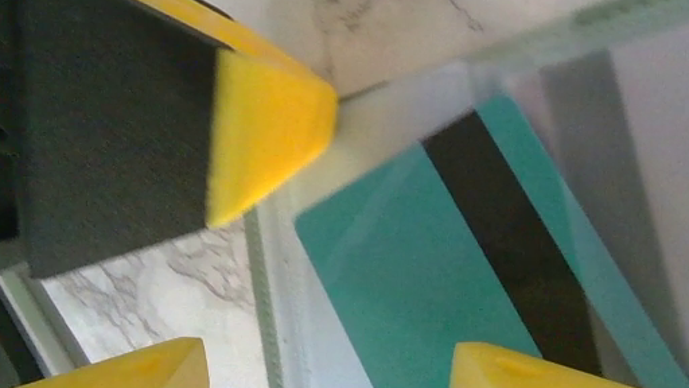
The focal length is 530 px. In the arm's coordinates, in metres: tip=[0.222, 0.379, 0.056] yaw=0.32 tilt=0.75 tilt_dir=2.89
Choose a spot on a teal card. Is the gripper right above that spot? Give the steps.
Teal card: at (435, 280)
Spot straight below the gripper: (408, 323)
Offset right in the image ≈ 0.005 m
Offset up in the image ≈ 0.010 m
Image right, in the arm's axes = (cos(yaw), sin(yaw)) = (cos(0.32), sin(0.32)) = (0.949, 0.315)
Image up, in the arm's axes = (-sin(yaw), cos(yaw)) = (-0.315, 0.949)
Move = offset right × image right + offset up × image up = 0.005 × (0.949, 0.315) + 0.010 × (-0.315, 0.949) = (0.002, 0.011) m
Goal = tip + move = (0.222, 0.379) + (0.002, 0.011) = (0.224, 0.390) m
Distance to move = √(0.002² + 0.011²) = 0.011 m
Lined up (within 0.02 m)? 0.011 < 0.02, so yes
